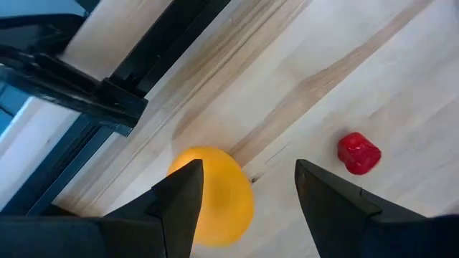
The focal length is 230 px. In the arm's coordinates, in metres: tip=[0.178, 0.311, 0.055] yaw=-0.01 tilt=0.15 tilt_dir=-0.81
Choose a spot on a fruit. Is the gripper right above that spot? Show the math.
Fruit: pixel (214, 193)
Spot straight below the gripper: (237, 122)
Offset right in the picture ≈ -0.018 m
Offset up in the picture ≈ -0.032 m
Picture right, in the arm's axes = (cos(yaw), sin(yaw)) = (cos(-0.01), sin(-0.01)) = (1.000, -0.010)
Picture up, in the arm's axes = (-sin(yaw), cos(yaw)) = (0.010, 1.000)
Move = offset right × picture right + offset up × picture up = -0.018 × (1.000, -0.010) + (-0.032) × (0.010, 1.000) = (-0.018, -0.032) m
Target = tip + move = (0.178, 0.311) + (-0.018, -0.032) = (0.160, 0.279) m
Distance to move = √((-0.018)² + (-0.032)²) = 0.037 m
Lined up (within 0.02 m)? 0.037 ≥ 0.02, so no
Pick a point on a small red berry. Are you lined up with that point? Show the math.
Small red berry: pixel (358, 152)
Spot straight below the gripper: (237, 122)
Offset right in the picture ≈ 0.087 m
Offset up in the picture ≈ -0.022 m
Picture right, in the arm's axes = (cos(yaw), sin(yaw)) = (cos(-0.01), sin(-0.01)) = (1.000, -0.010)
Picture up, in the arm's axes = (-sin(yaw), cos(yaw)) = (0.010, 1.000)
Move = offset right × picture right + offset up × picture up = 0.087 × (1.000, -0.010) + (-0.022) × (0.010, 1.000) = (0.087, -0.023) m
Target = tip + move = (0.178, 0.311) + (0.087, -0.023) = (0.265, 0.288) m
Distance to move = √(0.087² + (-0.023)²) = 0.090 m
Lined up (within 0.02 m)? 0.090 ≥ 0.02, so no
